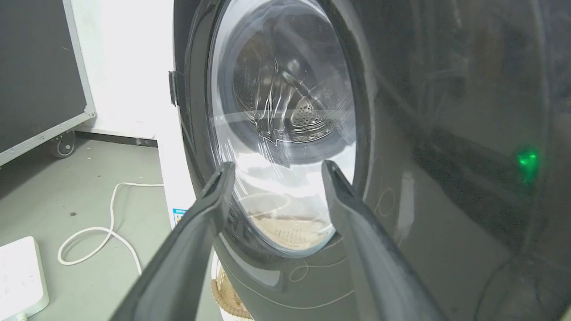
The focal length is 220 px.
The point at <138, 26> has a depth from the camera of 84.7cm.
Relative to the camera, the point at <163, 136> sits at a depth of 47.3cm.
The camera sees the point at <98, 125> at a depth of 107.1cm.
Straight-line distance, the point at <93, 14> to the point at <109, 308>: 104.1cm.
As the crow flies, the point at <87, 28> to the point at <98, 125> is 45.5cm.
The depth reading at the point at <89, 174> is 88.0cm.
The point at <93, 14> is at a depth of 82.1cm.
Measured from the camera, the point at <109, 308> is 47.6cm away.
